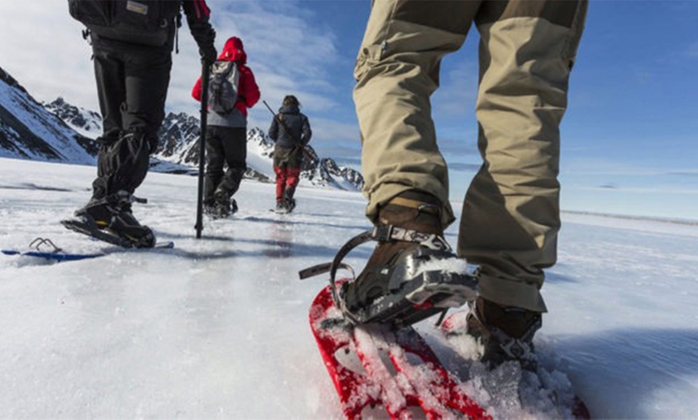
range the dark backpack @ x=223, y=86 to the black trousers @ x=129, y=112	1.74 m.
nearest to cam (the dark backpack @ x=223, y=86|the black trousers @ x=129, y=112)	The black trousers.
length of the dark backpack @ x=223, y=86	0.42 m.
